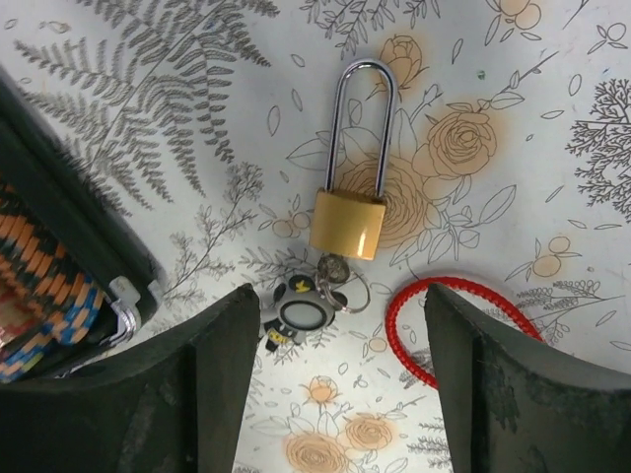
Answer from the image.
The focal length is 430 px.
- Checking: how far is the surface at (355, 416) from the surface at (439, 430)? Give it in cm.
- About 4.7cm
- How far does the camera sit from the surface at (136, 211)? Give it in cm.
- About 21.7cm
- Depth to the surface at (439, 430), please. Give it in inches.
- About 9.1in
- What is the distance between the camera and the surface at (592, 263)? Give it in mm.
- About 175mm
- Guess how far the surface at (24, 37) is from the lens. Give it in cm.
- About 19.3cm
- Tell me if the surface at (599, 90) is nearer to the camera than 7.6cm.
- No
